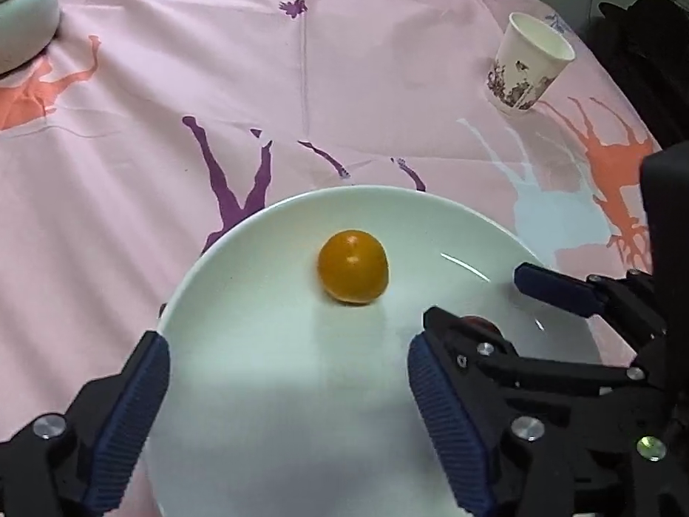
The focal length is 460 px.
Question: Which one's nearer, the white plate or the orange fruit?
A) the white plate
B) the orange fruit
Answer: A

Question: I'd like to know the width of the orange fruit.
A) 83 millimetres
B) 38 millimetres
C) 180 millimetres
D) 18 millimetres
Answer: B

